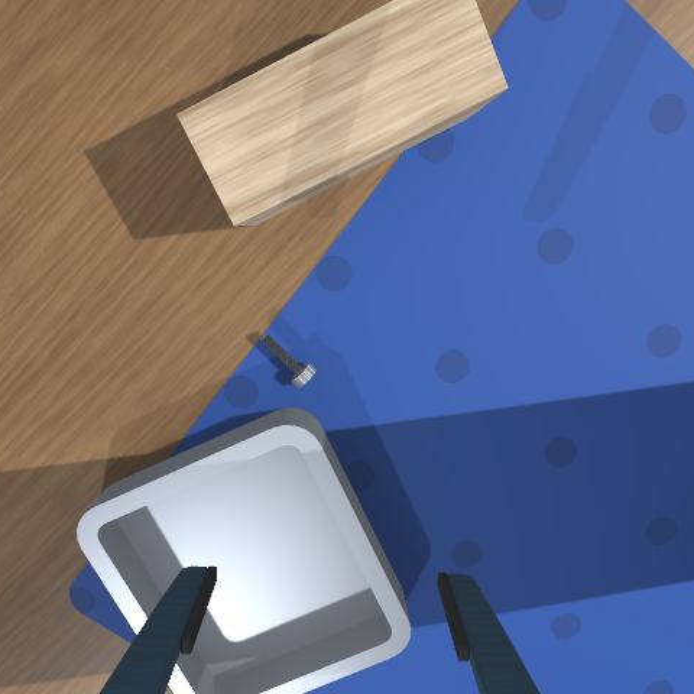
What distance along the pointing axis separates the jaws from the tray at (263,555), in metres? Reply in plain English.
Something like 0.066 m.
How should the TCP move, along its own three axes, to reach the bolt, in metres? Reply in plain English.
Shift 0.015 m left, 0.046 m up and 0.062 m forward.
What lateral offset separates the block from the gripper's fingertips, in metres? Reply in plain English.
It comes to 0.004 m right.
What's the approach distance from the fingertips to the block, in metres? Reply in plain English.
Looks like 0.024 m.
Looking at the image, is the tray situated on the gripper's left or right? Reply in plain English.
Left, that's it.
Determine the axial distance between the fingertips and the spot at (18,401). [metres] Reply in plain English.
Roughly 0.067 m ahead of the tips.
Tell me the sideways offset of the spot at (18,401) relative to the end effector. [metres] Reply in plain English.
Estimate: 0.121 m left.
